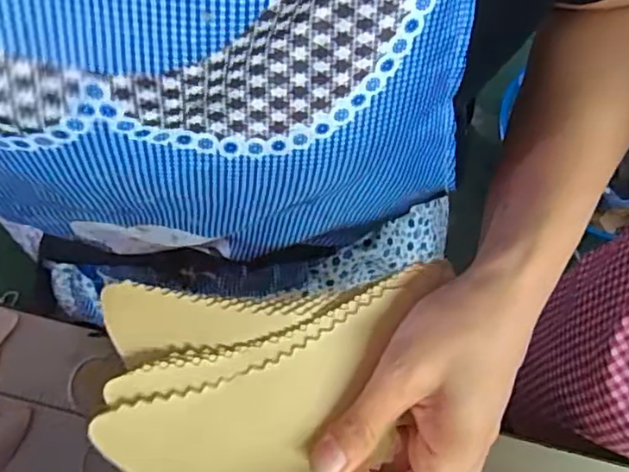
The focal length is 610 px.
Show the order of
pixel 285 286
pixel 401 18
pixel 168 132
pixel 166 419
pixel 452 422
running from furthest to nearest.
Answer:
pixel 285 286 → pixel 166 419 → pixel 452 422 → pixel 168 132 → pixel 401 18

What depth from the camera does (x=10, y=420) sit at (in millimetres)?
543

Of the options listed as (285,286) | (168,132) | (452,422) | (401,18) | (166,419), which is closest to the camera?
(401,18)

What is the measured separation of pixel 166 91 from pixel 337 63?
0.194ft

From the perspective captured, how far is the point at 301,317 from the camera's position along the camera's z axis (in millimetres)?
302

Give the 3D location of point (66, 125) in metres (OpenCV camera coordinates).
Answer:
(-0.083, -0.039, 0.218)

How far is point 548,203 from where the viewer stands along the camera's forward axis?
0.287 meters

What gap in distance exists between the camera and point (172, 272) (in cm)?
41.8

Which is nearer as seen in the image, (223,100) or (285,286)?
(223,100)

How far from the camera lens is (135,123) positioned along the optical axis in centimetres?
21.9

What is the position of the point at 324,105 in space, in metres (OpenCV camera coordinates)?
(0.004, -0.049, 0.226)

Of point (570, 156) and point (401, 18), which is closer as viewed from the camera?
point (401, 18)

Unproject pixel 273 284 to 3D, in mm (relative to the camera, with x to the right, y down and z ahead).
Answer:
(-25, 31, 423)

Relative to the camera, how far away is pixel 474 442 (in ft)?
0.871

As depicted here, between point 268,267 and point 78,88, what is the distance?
8.80 inches

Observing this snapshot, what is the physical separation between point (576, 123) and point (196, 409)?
0.761 feet

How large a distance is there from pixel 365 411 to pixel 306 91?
14.5 cm

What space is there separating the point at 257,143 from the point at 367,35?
0.061 meters

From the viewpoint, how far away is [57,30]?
19.5cm

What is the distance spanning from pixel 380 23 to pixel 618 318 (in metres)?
0.359

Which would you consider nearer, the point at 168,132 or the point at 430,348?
the point at 168,132

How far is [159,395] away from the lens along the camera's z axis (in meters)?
0.296

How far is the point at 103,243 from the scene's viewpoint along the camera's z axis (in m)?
0.367
